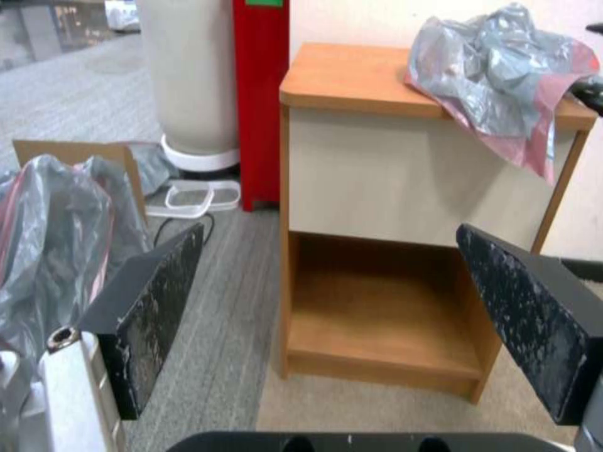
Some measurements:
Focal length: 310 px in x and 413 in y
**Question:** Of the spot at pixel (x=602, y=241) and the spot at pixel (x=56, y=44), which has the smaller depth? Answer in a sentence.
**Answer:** The closer one is the spot at pixel (x=602, y=241).

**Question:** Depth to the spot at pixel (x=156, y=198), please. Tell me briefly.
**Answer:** About 41.9 inches from the camera.

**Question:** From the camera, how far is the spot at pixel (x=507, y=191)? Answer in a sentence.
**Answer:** The depth is 16.2 inches.

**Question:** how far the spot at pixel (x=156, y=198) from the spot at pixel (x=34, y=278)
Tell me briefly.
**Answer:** Roughly 20.6 inches.

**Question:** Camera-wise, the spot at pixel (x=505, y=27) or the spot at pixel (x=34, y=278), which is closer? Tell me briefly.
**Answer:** Should be the spot at pixel (x=505, y=27).

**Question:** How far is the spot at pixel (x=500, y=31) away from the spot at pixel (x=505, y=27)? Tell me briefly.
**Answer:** About 0.6 inches, straight-line.

